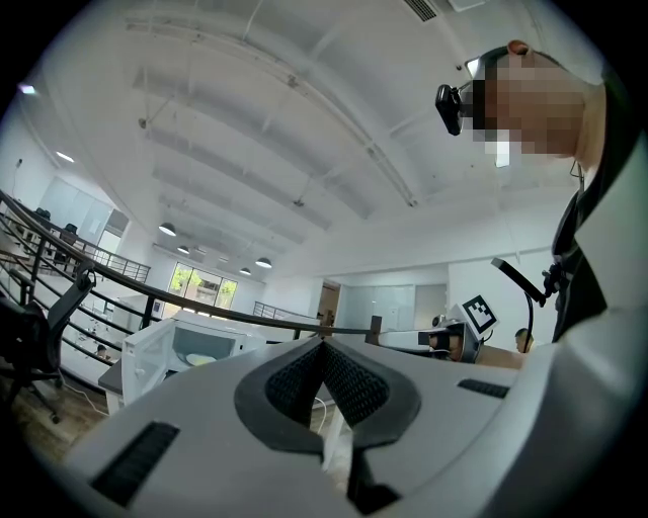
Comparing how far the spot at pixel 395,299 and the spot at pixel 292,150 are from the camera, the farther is the spot at pixel 395,299.
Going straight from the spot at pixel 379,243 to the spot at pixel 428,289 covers 7.8 ft.
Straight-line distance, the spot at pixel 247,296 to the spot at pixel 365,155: 22.8 ft.
